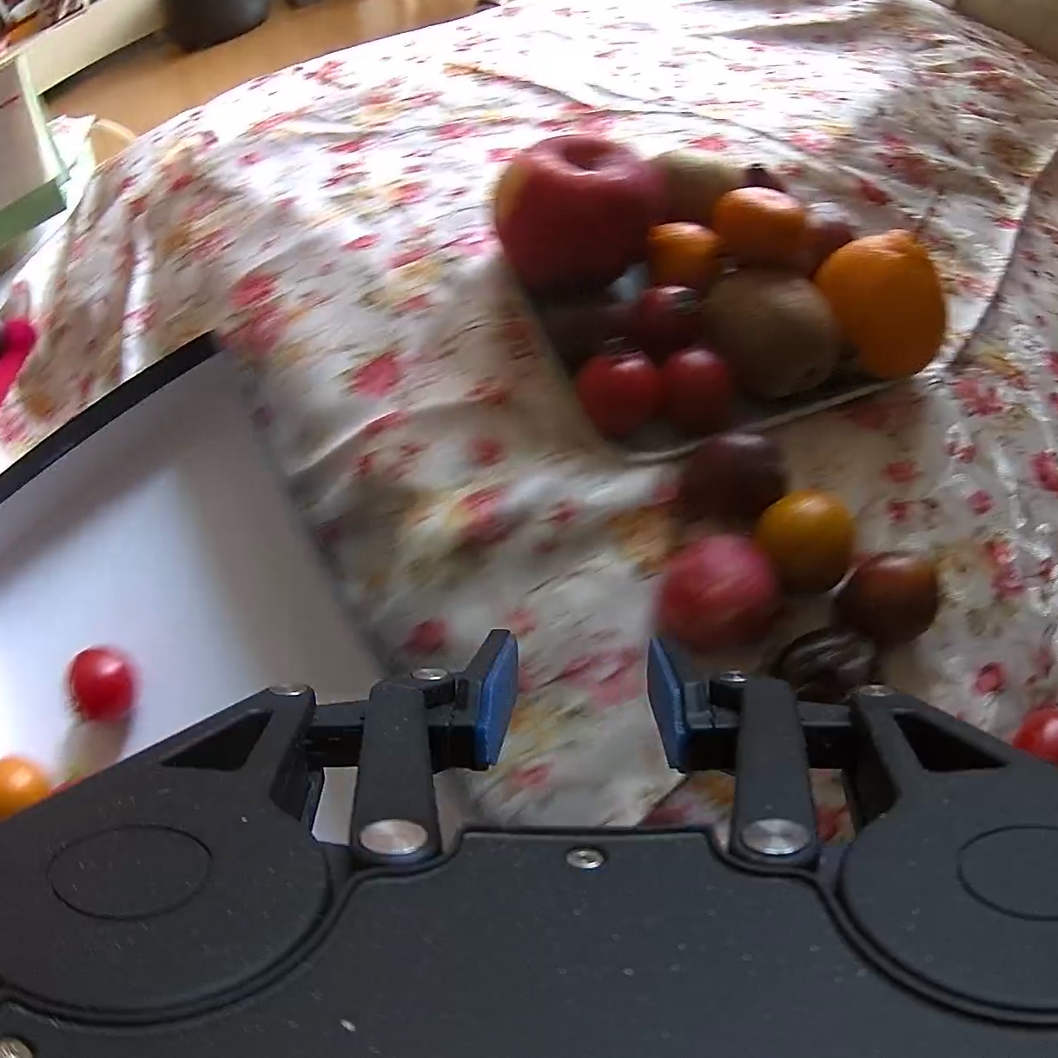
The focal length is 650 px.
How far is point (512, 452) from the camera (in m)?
0.252
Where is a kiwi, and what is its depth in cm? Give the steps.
Pixel: (771, 332)
Endpoints: (732, 274), (815, 388)
Apparent size = sqrt((815 - 732)**2 + (388 - 274)**2) = 141 px
Actual size ~ 5.9 cm
Depth = focal length * actual size / apparent size = 650 * 5.9 / 141 = 27.2 cm
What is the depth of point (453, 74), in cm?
42.0
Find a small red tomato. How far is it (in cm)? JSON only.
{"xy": [101, 683], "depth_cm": 19.5}
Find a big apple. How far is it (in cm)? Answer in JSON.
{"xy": [571, 207], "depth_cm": 23.7}
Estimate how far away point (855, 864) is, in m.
0.055
